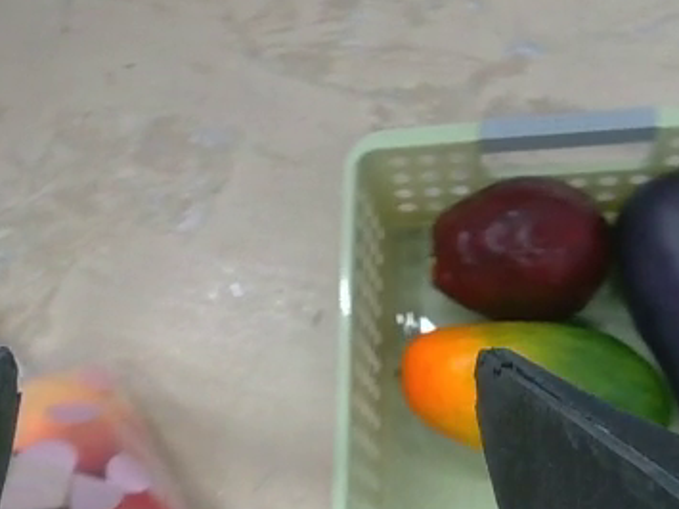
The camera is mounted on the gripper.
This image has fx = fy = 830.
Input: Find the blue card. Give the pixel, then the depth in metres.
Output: No blue card in view
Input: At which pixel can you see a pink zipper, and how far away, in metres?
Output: Not in this picture
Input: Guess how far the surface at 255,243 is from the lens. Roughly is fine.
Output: 0.50 m
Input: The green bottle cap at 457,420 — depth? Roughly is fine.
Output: Not in frame
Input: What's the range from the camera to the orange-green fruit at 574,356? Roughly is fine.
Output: 0.39 m
